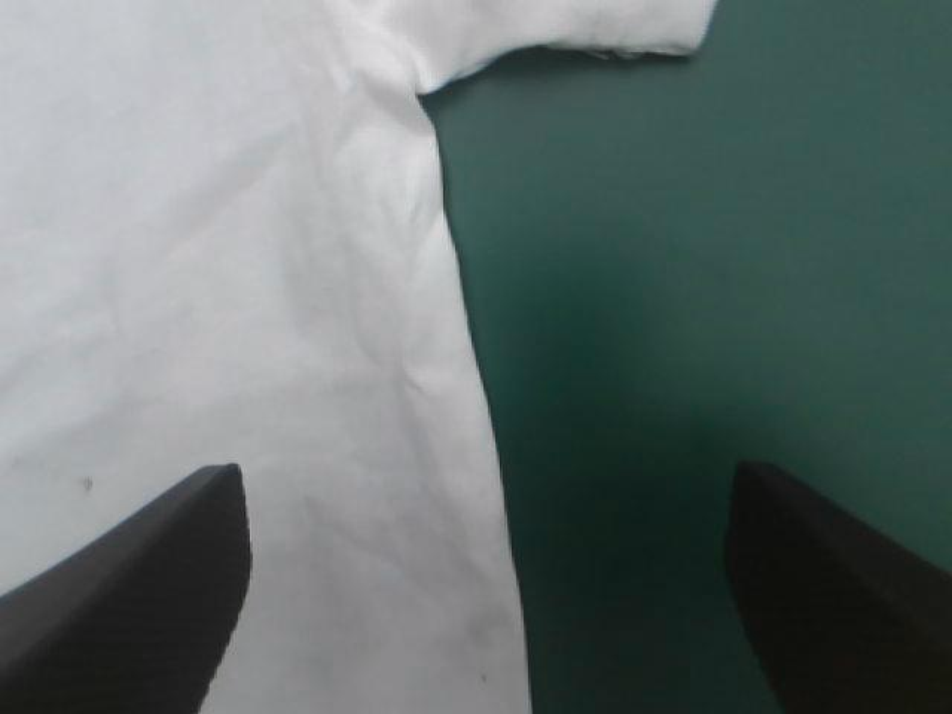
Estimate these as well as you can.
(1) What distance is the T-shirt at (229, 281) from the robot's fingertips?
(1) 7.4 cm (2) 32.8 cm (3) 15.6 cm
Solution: 1
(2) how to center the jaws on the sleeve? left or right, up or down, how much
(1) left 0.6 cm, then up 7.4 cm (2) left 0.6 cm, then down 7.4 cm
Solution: 1
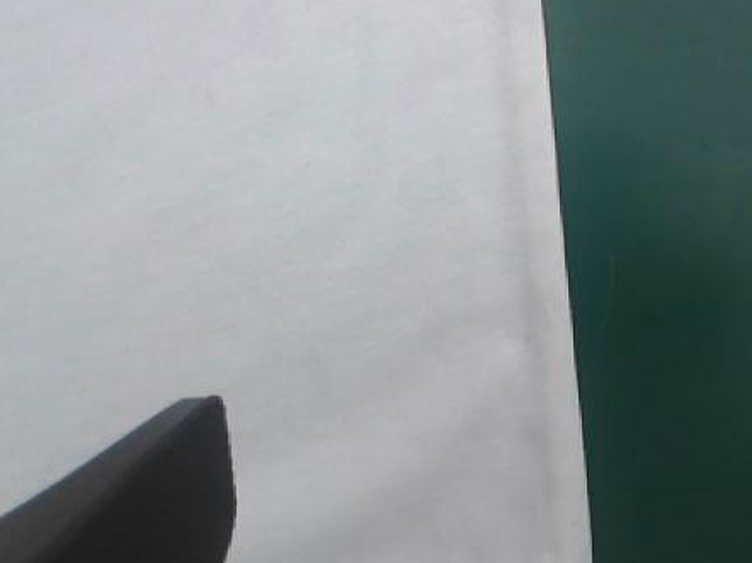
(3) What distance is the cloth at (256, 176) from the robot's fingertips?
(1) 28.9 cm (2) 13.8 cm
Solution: 2
